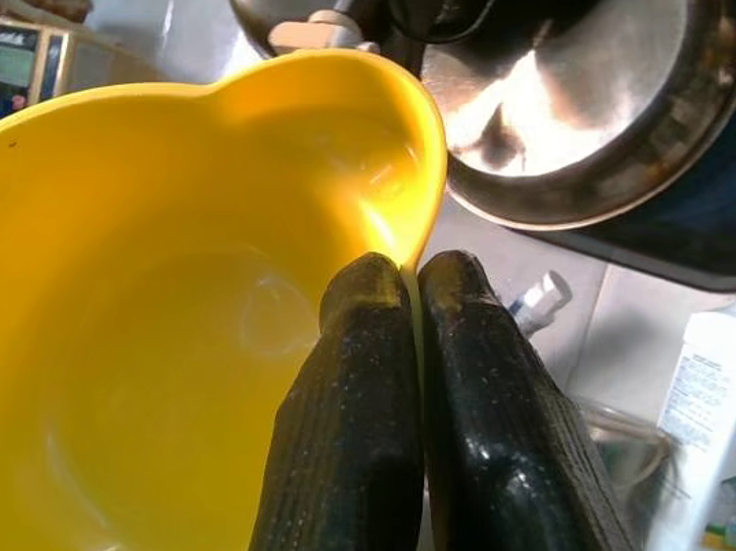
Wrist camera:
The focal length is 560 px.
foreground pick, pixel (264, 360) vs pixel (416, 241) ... Pixel (416, 241).
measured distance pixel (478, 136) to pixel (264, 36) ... 8.8 inches.
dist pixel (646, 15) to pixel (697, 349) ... 9.7 inches.
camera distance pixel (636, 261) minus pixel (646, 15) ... 3.4 inches.
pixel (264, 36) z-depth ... 20.0 inches.
